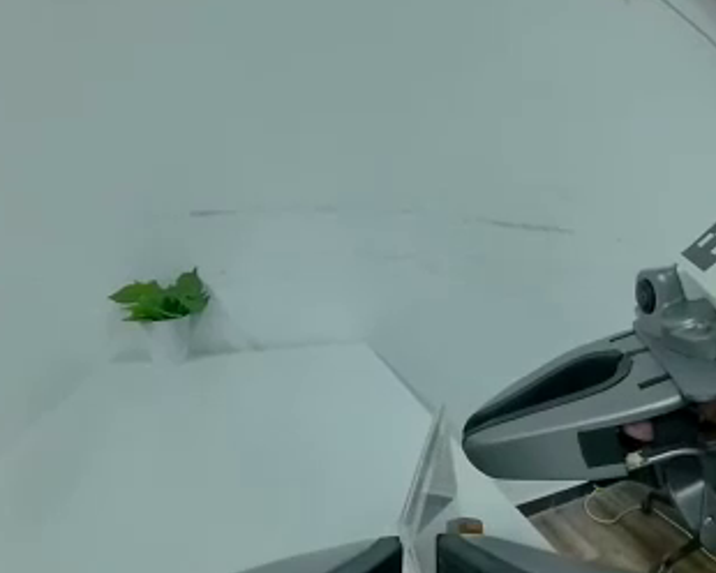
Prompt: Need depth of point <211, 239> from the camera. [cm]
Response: 68.9 centimetres

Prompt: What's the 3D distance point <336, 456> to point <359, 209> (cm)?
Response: 51.3 centimetres

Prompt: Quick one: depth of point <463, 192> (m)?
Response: 0.758 metres

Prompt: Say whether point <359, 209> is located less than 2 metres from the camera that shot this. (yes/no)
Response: yes

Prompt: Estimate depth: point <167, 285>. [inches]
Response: 26.7 inches

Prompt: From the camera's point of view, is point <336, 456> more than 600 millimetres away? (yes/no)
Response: no

